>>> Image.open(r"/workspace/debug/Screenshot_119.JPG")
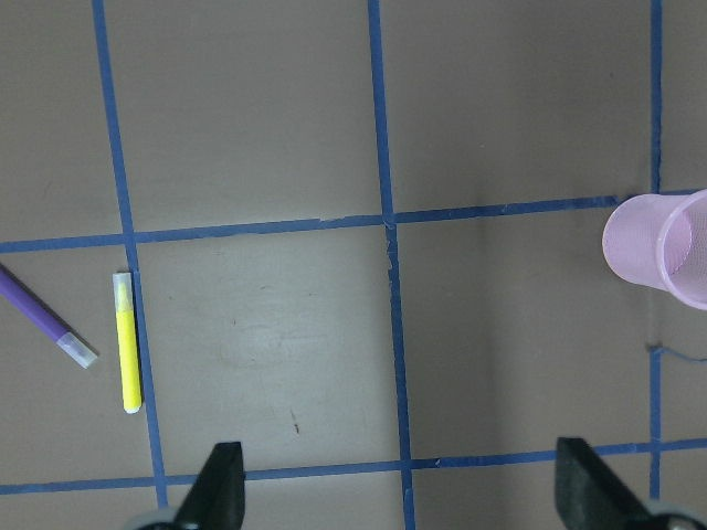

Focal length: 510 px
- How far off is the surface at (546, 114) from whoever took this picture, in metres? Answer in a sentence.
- The camera is 0.455 m from the surface at (546, 114).
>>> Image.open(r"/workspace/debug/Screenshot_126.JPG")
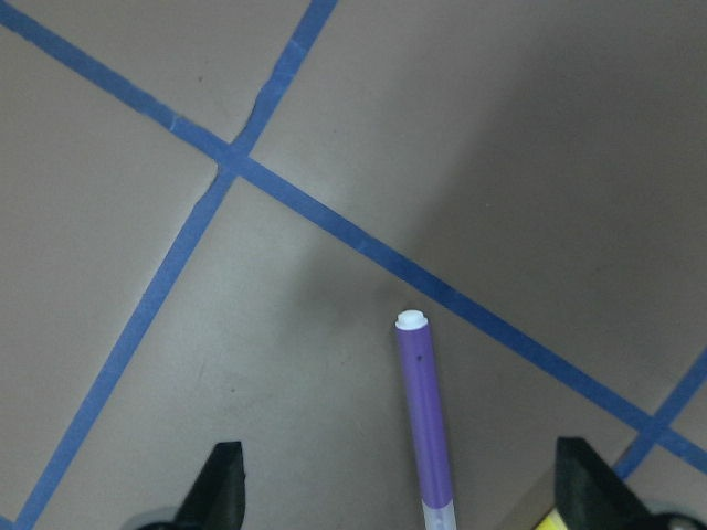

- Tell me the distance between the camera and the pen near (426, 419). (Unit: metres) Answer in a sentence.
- The camera is 0.246 m from the pen near (426, 419).
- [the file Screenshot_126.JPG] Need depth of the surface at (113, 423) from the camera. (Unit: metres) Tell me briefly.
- Close to 0.263 m.
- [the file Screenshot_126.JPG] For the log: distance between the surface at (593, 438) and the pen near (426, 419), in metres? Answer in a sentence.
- I get 0.085 m.
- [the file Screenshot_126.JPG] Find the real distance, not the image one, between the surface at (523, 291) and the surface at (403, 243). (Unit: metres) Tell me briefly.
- Around 0.061 m.
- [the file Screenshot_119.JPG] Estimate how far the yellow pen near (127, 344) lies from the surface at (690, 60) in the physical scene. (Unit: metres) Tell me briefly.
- ~0.566 m
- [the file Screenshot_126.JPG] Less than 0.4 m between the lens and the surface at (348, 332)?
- yes
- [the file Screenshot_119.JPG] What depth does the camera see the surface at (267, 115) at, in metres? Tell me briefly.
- About 0.458 m from the camera.
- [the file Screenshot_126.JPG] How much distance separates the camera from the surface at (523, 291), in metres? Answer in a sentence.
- Its depth is about 0.242 m.
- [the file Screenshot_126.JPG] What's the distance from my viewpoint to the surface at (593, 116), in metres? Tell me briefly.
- Roughly 0.226 m from the viewpoint.
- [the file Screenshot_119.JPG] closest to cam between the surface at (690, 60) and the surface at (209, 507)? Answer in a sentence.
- The closer one is the surface at (209, 507).
